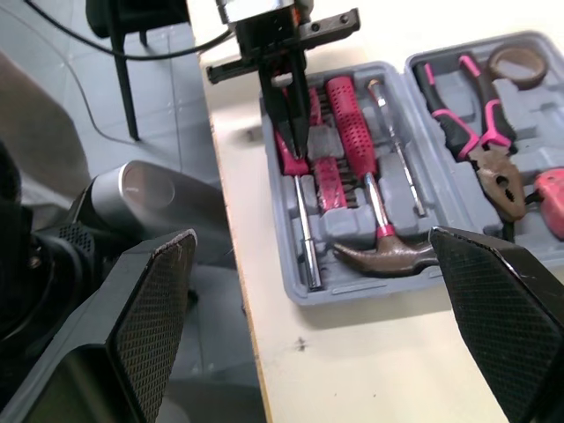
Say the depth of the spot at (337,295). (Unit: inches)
8.7 inches

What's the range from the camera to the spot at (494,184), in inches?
9.4 inches

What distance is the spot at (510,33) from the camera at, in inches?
12.6 inches

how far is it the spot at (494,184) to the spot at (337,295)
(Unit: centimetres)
13.5 centimetres

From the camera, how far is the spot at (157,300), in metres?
0.073 metres

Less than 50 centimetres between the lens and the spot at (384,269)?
yes

